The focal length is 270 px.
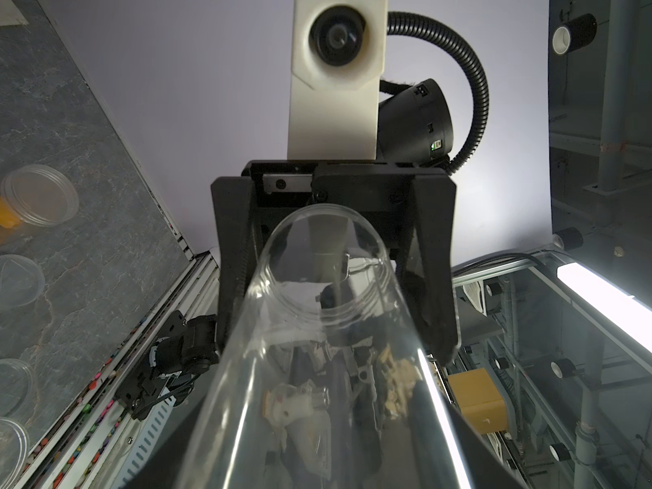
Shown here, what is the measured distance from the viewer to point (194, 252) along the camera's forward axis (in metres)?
0.76

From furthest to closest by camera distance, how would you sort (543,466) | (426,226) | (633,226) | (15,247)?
1. (633,226)
2. (15,247)
3. (426,226)
4. (543,466)

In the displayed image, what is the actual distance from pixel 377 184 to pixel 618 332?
26.26 inches

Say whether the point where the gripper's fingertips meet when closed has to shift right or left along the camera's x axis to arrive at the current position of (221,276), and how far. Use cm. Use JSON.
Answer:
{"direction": "left", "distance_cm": 4.1}

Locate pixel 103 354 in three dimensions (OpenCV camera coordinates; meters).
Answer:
(-0.353, 0.163, 0.422)

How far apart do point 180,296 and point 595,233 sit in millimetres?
2619

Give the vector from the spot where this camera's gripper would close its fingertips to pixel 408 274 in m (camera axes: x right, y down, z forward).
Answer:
(0.043, -0.036, 0.039)

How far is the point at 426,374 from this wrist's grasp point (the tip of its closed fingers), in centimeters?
4.2

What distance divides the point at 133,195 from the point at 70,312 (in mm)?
261

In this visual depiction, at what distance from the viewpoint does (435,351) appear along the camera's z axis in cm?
11.0

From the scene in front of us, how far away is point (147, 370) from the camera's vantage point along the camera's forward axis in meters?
0.48

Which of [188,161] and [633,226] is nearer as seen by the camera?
[188,161]

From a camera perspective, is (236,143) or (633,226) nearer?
(236,143)

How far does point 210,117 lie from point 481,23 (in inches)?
23.28

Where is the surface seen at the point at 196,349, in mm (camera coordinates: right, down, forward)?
(-225, 169, 466)

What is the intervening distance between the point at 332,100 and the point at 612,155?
2.36m

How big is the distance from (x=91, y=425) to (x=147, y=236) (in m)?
0.32

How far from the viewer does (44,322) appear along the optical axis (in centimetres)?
35.6

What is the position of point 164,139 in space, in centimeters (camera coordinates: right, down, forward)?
(-38.4, -23.2, 63.0)

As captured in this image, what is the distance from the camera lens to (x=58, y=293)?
380 millimetres

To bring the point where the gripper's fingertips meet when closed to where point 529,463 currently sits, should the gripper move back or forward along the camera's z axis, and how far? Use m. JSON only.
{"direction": "back", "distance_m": 0.033}

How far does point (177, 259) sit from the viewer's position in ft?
2.13

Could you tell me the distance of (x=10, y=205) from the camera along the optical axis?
0.27 m

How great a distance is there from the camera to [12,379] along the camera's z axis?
31.2cm

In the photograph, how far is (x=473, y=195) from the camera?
0.70m

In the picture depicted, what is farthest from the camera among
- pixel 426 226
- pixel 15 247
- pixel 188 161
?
pixel 188 161
